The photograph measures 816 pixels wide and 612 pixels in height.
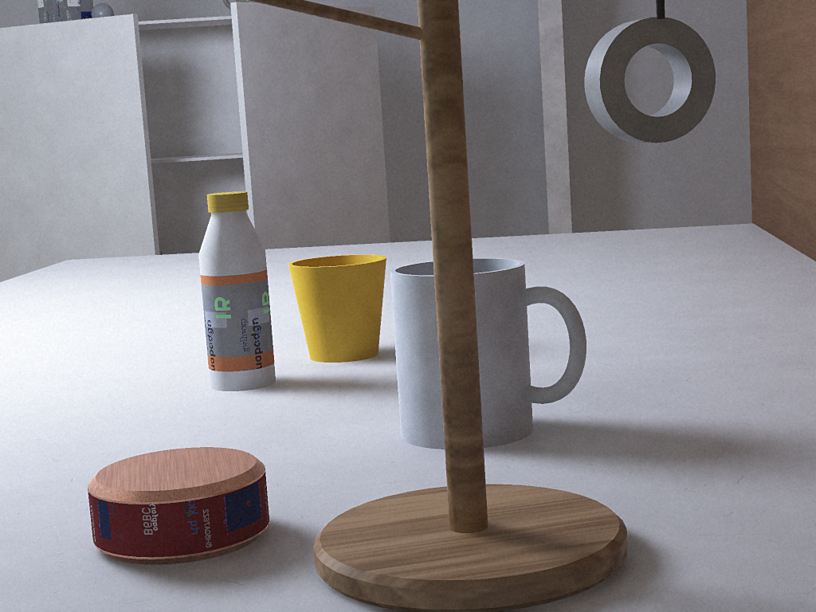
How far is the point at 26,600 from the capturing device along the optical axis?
0.57m

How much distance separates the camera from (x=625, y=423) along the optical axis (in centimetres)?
81.3

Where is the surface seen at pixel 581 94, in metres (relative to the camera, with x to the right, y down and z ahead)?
(0.447, -0.545, 3.410)

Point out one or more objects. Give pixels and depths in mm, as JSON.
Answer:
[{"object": "can", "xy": [178, 505], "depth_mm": 600}, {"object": "mug", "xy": [495, 351], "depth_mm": 772}]

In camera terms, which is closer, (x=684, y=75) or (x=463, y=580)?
(x=463, y=580)

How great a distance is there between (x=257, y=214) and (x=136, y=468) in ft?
5.44

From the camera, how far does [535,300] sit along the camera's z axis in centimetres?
78.3

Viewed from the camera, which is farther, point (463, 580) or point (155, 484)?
point (155, 484)

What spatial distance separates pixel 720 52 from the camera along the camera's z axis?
3.41 meters

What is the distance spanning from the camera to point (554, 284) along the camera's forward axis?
4.743 ft

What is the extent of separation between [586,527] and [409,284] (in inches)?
9.36

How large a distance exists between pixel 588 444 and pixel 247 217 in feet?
1.13

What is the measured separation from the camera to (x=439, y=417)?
0.78 meters

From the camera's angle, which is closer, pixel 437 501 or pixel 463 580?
pixel 463 580

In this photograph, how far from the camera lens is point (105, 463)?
0.80 m

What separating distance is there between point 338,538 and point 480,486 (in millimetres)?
67

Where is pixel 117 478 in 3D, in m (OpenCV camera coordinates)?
(-0.138, 0.082, 0.628)

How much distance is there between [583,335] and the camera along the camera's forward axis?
77.8 centimetres
